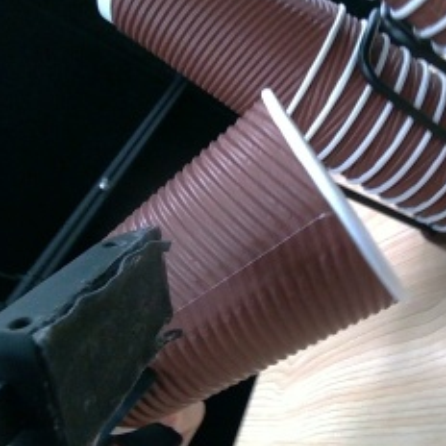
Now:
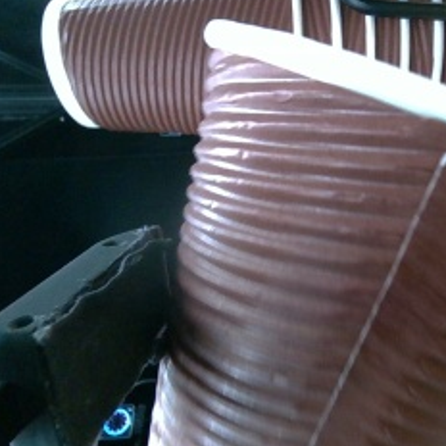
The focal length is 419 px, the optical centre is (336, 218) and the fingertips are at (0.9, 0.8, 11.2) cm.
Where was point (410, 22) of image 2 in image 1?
[393, 107]
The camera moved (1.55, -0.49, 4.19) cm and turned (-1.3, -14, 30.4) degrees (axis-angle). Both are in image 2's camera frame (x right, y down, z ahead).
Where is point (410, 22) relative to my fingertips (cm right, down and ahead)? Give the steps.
Match in image 1: (393, 107)
Lens distortion: small
With the camera's turn undone = (393, 107) rotated by (1.3, 14, -30.4) degrees = (426, 50)
Disparity in y = 50 - 22 = 28 px
Pixels from centre = 50 - 218 = -168 px
Depth = (focal length * move down - pixels from centre * move ahead) / disparity = (419 * (-0.49) - (-168) * 4.19) / 28 = (-205.31 - (-703.92)) / 28 = 498.61 / 28 = 17.8 cm
Right of the camera = (x - centre x) * depth / focal length = (410 - 336) * 17.8 / 419 = 3.1 cm
Down from the camera = (y - centre y) * depth / focal length = (22 - 218) * 17.8 / 419 = -8.3 cm
From the fingertips = (right, down, depth) - fingertips = (3.1, -8.3, 17.8) - (0.9, 0.8, 11.2) = (2.2, -9.1, 6.6) cm
Between the fingers? no
